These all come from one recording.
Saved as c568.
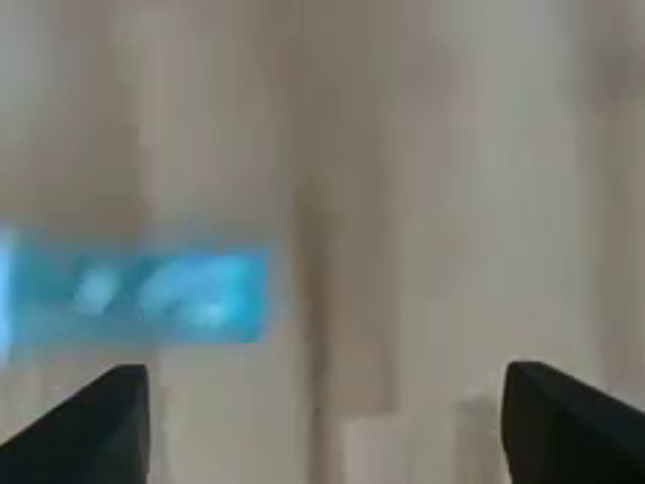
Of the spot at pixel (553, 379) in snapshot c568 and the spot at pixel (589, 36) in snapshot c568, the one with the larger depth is the spot at pixel (589, 36) in snapshot c568.
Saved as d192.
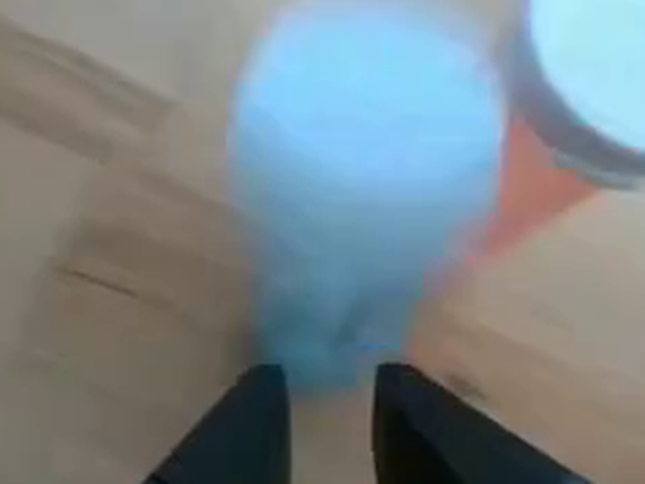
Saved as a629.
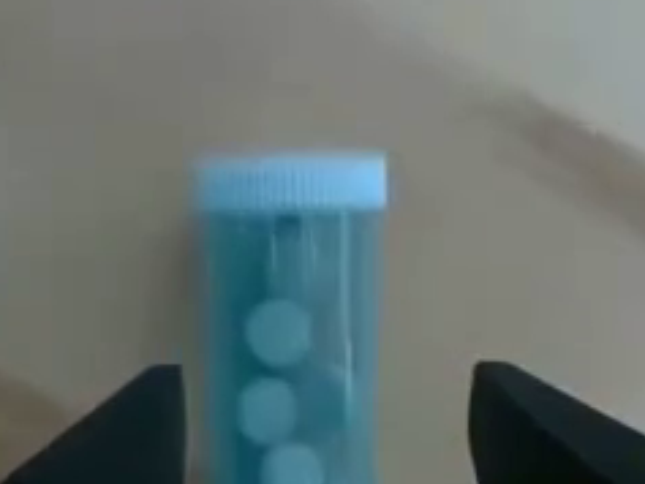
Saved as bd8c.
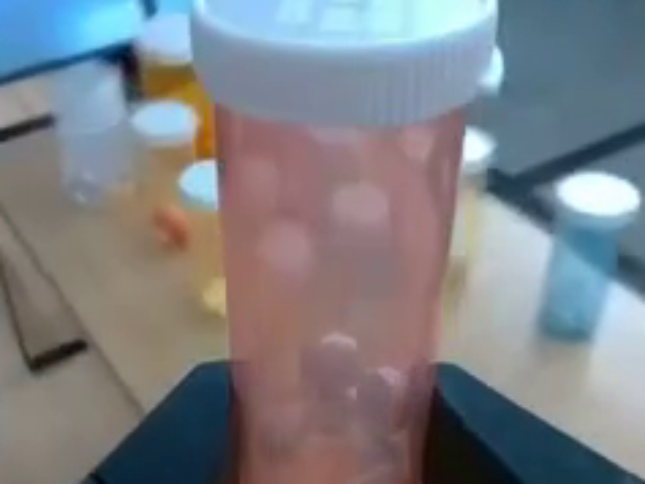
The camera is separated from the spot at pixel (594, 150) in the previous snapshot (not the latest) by 14.6cm.
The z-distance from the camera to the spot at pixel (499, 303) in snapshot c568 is 23.1cm.
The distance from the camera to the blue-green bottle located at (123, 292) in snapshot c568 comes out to 20.6cm.
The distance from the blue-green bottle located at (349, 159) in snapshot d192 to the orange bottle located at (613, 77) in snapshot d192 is 3.1cm.
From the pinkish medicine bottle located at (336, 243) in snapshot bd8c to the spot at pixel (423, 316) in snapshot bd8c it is 1.5cm.
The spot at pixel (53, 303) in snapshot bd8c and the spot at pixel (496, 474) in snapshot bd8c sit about 53.1cm from each other.
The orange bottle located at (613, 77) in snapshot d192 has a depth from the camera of 9.4cm.
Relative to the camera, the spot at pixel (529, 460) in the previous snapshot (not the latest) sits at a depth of 8.9cm.
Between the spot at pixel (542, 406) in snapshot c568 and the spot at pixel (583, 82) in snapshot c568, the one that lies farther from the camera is the spot at pixel (583, 82) in snapshot c568.
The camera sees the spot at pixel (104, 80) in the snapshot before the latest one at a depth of 13.4cm.
